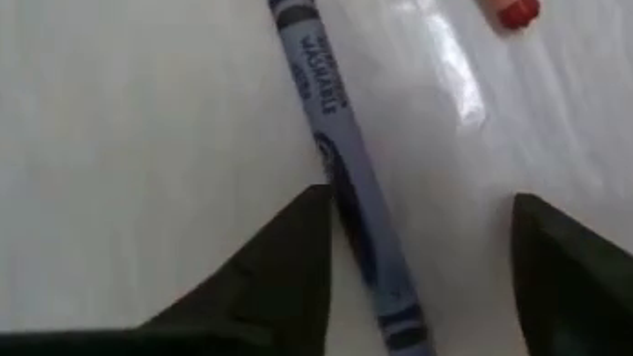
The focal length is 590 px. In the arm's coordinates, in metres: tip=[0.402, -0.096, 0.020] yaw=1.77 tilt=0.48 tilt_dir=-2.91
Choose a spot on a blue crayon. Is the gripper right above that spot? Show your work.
Blue crayon: pixel (363, 209)
Going straight down, the gripper lands at: (419, 219)
Gap right in the image ≈ -0.012 m
Gap up in the image ≈ 0.002 m
Image right, in the arm's axes = (cos(yaw), sin(yaw)) = (cos(1.77), sin(1.77)) = (-0.198, 0.980)
Image up, in the arm's axes = (-sin(yaw), cos(yaw)) = (-0.980, -0.198)
Move = gap right × image right + gap up × image up = -0.012 × (-0.198, 0.980) + 0.002 × (-0.980, -0.198) = (0.000, -0.012) m
Goal = tip + move = (0.402, -0.096) + (0.000, -0.012) = (0.402, -0.108) m
Length of the move = √(0.000² + (-0.012)²) = 0.012 m
Lined up (within 0.02 m)? 0.012 < 0.02, so yes
